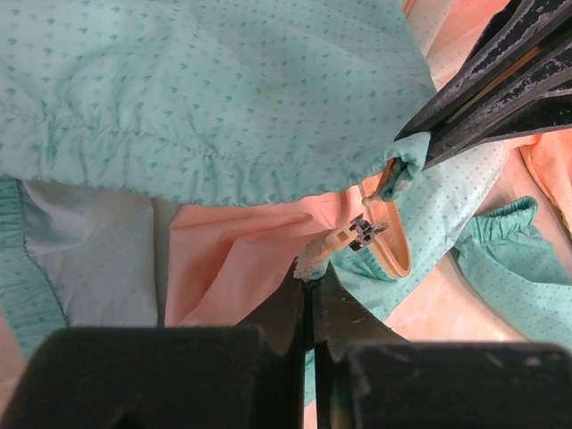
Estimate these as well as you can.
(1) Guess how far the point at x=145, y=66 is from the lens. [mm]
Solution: About 135 mm.
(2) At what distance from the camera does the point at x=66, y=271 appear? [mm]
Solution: About 185 mm from the camera.
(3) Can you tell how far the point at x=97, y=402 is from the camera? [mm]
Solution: Depth: 31 mm.
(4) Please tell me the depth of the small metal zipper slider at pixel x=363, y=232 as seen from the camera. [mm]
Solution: 115 mm or so.
